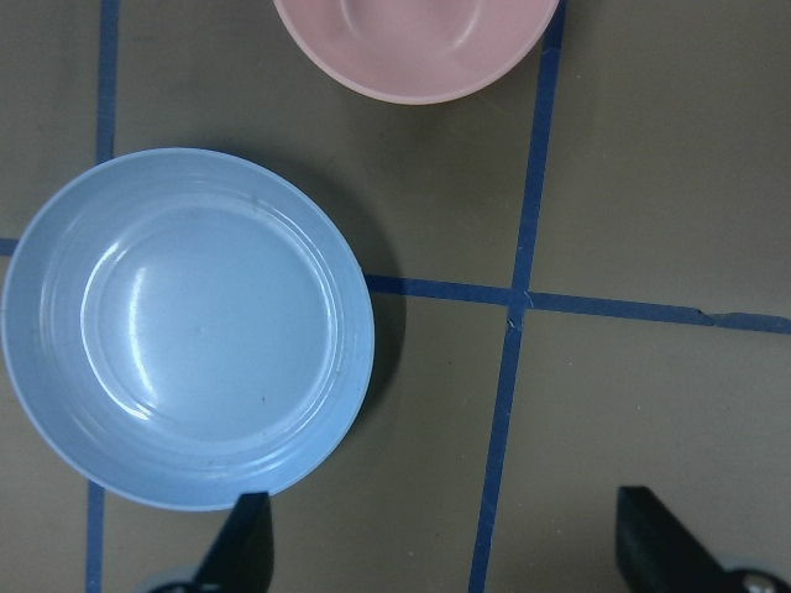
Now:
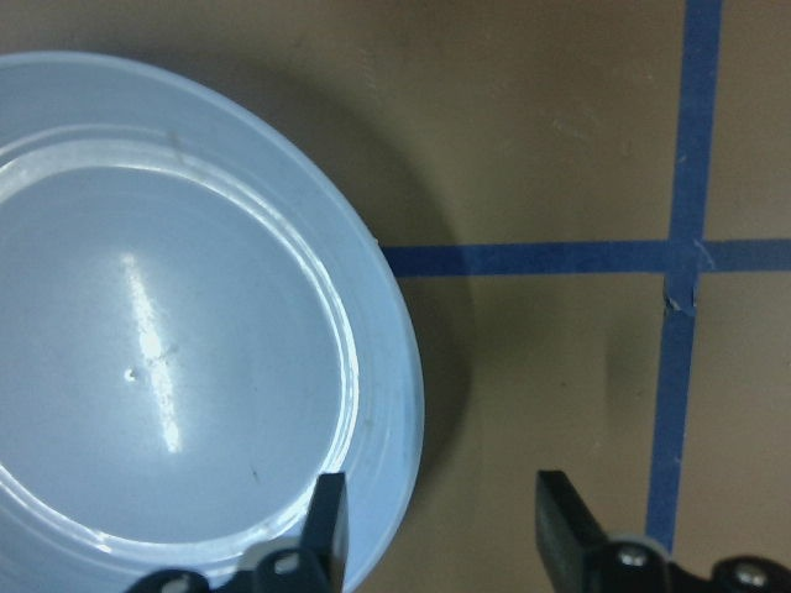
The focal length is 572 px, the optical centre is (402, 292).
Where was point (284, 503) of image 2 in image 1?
[277, 420]
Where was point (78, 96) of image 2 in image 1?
[207, 170]
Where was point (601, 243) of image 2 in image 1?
[476, 286]
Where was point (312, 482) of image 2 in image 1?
[297, 407]
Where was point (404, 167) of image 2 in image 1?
[377, 232]
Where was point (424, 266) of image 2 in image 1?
[381, 286]
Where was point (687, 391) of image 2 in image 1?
[515, 373]
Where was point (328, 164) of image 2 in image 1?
[336, 225]
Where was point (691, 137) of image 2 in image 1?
[525, 237]
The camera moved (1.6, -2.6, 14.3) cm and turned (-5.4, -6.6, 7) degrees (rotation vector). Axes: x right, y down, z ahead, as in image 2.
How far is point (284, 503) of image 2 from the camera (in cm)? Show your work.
In image 1: (277, 420)
Lens distortion: small
Corrected for the turn = (277, 420) rotated by (5.4, 6.6, -7) degrees = (359, 373)
Parallax in y = 373 - 503 = -130 px
Pixels from centre = 373 - 292 = 81 px
Depth = (focal length * move down - pixels from centre * move ahead) / parallax = (572 * (-2.6) - 81 * 14.3) / (-130) = (-1487.2 - 1158.3) / (-130) = -2645.5 / (-130) = 20.4 cm
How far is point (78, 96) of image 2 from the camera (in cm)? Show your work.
In image 1: (207, 170)
Lens distortion: small
Corrected for the turn = (207, 170) rotated by (5.4, 6.6, -7) degrees = (258, 138)
Parallax in x = 258 - 78 = 180 px
Pixels from centre = 258 - 402 = -144 px
Depth = (focal length * move right - pixels from centre * move ahead) / parallax = (572 * 1.6 - (-144) * 14.3) / 180 = (915.2 - (-2059.2)) / 180 = 2974.4 / 180 = 16.5 cm
